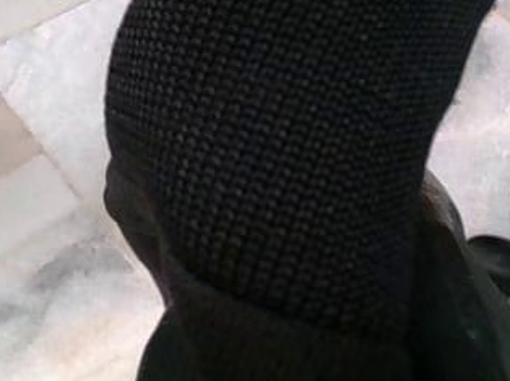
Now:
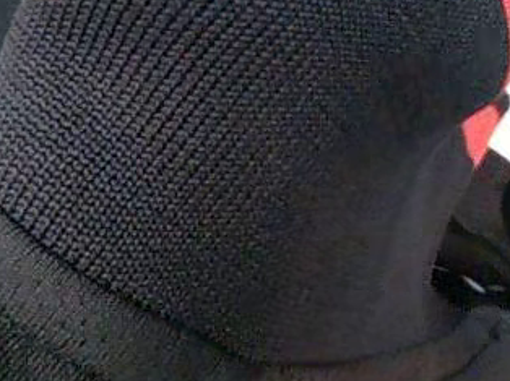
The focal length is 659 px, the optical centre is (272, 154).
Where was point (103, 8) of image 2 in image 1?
moved
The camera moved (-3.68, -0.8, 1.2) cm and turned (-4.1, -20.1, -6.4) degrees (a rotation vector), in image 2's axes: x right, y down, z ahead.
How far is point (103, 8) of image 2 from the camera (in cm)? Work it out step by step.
Same point in image 1: it moved, so can't triangulate
Estimated depth ≈ 6.0 cm
